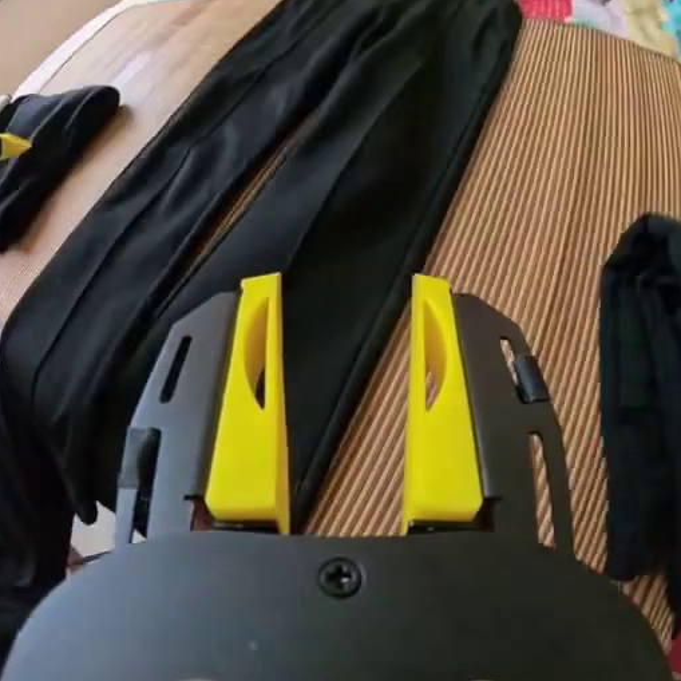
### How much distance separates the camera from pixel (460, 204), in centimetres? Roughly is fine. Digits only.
34

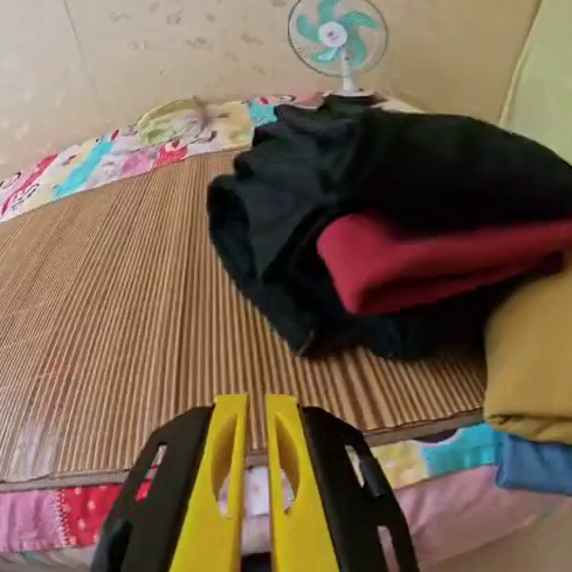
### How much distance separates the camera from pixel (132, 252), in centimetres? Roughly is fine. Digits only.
50

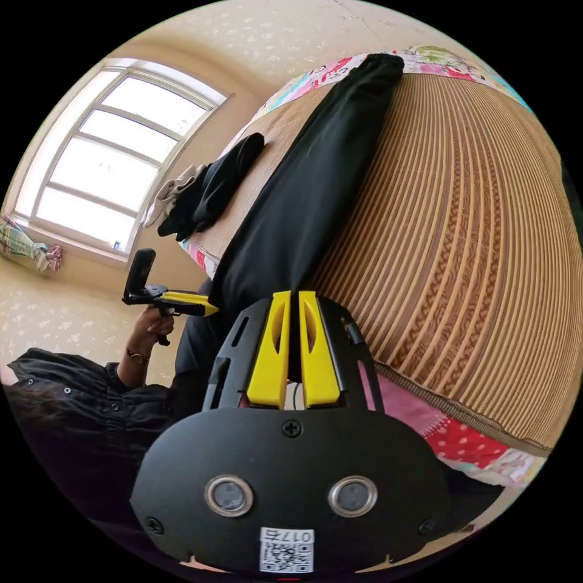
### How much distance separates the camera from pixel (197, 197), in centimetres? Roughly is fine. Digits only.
50

